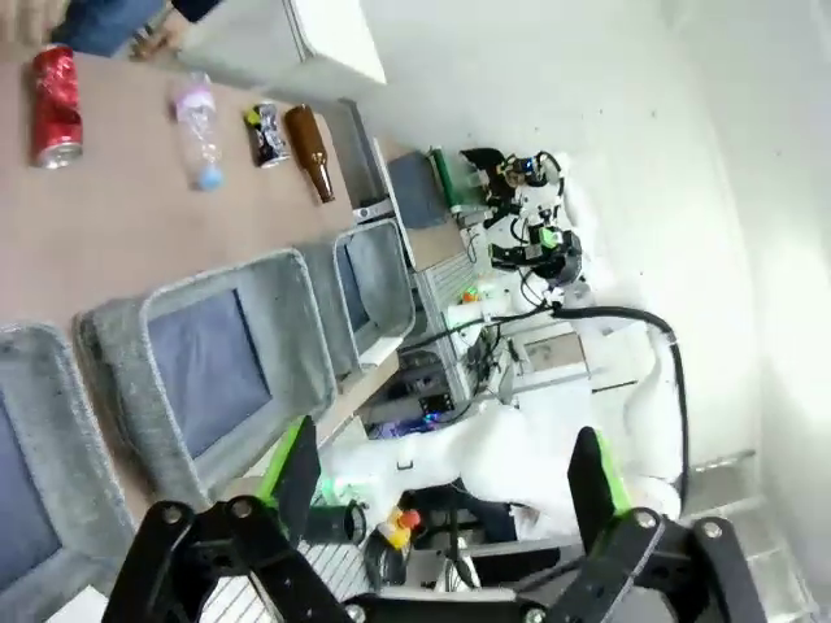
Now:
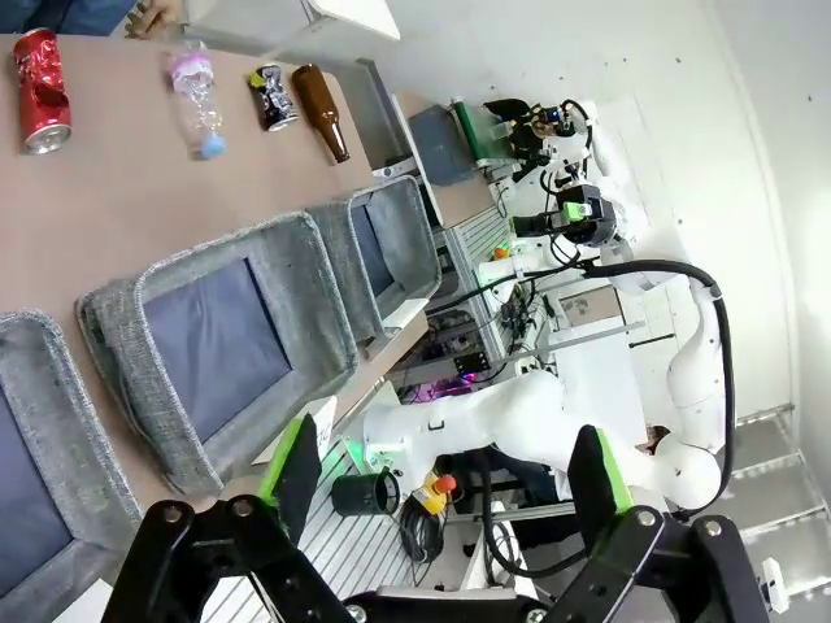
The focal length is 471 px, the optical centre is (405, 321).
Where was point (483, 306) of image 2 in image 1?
[450, 348]
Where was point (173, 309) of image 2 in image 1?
[167, 333]
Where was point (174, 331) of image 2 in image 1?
[166, 354]
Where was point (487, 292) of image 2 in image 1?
[454, 335]
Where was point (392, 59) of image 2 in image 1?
[374, 102]
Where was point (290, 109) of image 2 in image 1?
[282, 148]
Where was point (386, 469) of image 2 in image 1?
[353, 501]
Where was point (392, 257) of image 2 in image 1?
[369, 297]
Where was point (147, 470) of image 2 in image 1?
[135, 486]
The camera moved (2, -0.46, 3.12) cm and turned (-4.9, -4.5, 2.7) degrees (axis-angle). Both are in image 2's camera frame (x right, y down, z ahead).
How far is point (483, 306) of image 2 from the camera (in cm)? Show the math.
Same point in image 1: (450, 348)
Lens distortion: small
With the camera's turn undone = (450, 348) rotated by (4.9, 4.5, -2.7) degrees = (488, 305)
Parallax in x = 488 - 483 = 5 px, too small to triangulate
Depth ≈ 158.2 cm
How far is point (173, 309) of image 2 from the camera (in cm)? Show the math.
Same point in image 1: (167, 333)
Lens distortion: too large to triangulate
Depth ≈ 47.2 cm
